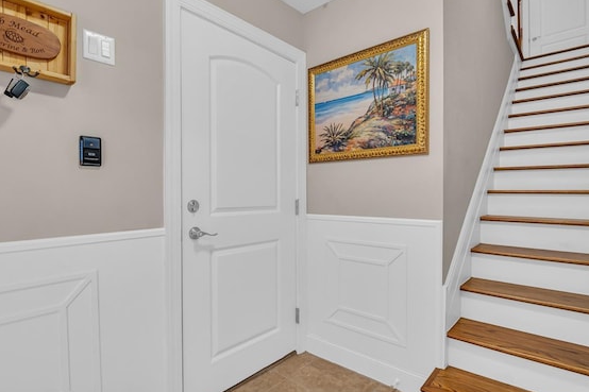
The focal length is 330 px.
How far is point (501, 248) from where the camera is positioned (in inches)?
81.2

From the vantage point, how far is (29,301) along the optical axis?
3.88 feet

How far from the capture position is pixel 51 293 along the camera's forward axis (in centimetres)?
124

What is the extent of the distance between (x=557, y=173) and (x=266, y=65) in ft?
6.64

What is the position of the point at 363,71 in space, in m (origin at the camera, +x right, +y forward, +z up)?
(0.42, 2.03, 0.78)

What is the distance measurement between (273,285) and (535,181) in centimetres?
190

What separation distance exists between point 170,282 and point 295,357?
1.13 m

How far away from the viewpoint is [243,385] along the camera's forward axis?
76.1 inches

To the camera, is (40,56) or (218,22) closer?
(40,56)

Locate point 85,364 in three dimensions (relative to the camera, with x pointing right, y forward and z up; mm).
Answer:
(-852, 1337, -687)

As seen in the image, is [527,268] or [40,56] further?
[527,268]

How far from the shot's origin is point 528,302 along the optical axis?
165 centimetres

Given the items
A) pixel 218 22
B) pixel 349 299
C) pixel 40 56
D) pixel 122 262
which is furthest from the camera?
pixel 349 299

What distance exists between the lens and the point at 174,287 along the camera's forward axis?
63.3 inches

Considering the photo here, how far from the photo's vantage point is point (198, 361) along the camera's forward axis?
1722mm

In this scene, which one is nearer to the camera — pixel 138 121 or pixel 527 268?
pixel 138 121

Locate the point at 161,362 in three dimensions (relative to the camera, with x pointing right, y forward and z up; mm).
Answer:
(-642, 1584, -799)

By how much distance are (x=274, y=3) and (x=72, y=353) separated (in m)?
2.18

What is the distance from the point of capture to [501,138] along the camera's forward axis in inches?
105

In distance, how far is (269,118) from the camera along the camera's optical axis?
2072 mm

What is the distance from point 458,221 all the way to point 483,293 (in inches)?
15.9

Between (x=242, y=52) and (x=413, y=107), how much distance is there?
103 centimetres

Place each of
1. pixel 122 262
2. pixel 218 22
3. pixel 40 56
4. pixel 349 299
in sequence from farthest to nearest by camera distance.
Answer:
pixel 349 299 > pixel 218 22 > pixel 122 262 > pixel 40 56
